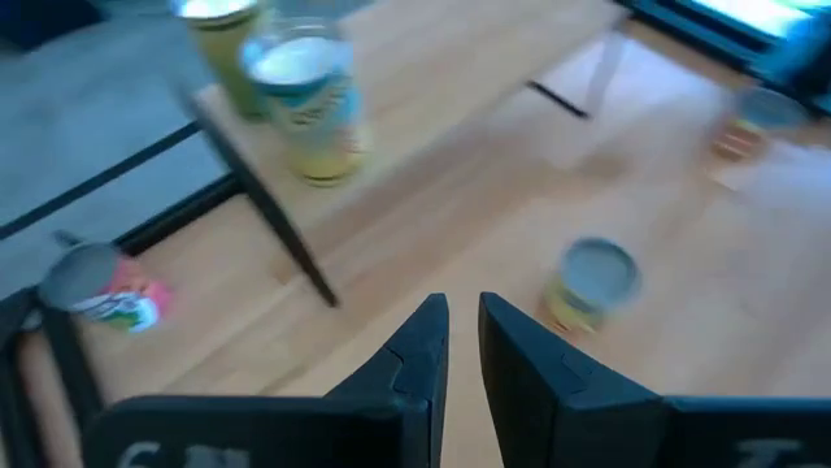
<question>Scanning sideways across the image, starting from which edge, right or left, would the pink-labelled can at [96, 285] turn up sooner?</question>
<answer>Left</answer>
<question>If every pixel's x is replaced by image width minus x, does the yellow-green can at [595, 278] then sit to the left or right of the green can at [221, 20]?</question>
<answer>Left</answer>
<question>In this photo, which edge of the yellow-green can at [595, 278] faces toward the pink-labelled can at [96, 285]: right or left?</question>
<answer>Left</answer>
